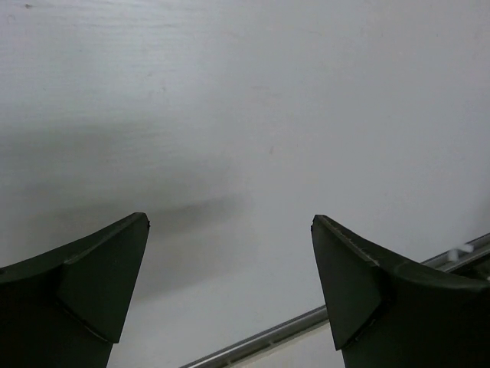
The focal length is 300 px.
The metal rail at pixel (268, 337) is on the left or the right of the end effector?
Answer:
Right.
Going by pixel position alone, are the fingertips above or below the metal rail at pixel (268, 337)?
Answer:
Above.
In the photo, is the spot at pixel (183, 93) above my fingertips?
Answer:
Yes.
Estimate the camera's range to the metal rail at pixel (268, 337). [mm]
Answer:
Roughly 337 millimeters.
